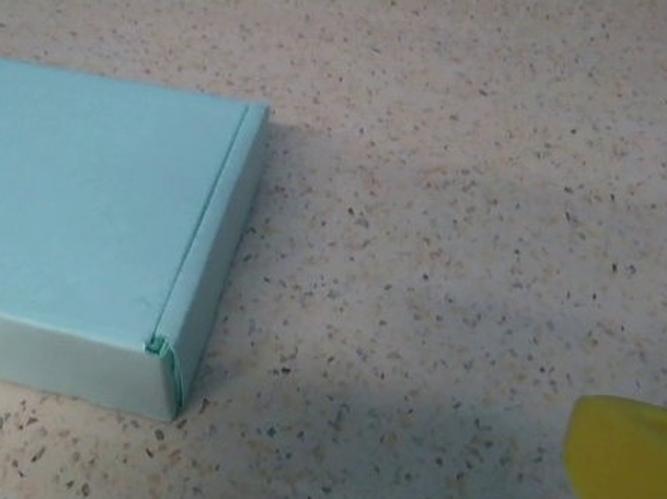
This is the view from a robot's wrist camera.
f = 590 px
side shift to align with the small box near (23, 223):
left by 7.1 centimetres
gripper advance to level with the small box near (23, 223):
8.3 centimetres
